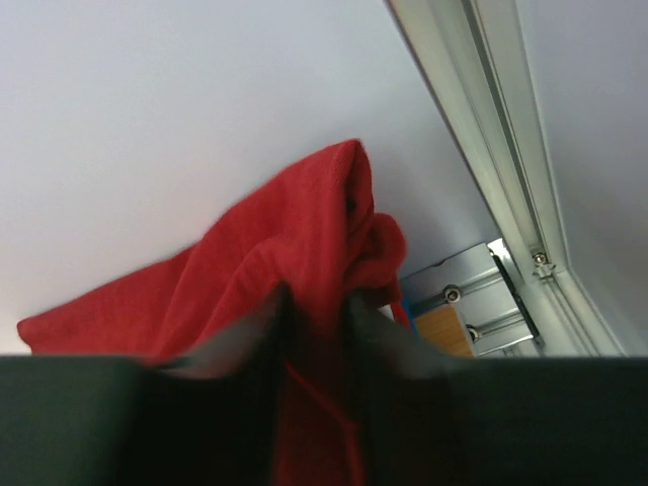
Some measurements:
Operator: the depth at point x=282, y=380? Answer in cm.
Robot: about 12.2 centimetres
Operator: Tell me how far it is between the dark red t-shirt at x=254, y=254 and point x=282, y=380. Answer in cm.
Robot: about 5.4 centimetres
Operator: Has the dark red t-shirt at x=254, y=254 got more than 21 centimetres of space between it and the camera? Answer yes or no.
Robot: no
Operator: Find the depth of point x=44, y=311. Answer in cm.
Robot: about 23.7 centimetres
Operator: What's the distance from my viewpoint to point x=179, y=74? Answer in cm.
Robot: about 12.8 centimetres
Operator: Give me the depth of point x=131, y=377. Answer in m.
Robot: about 0.034 metres
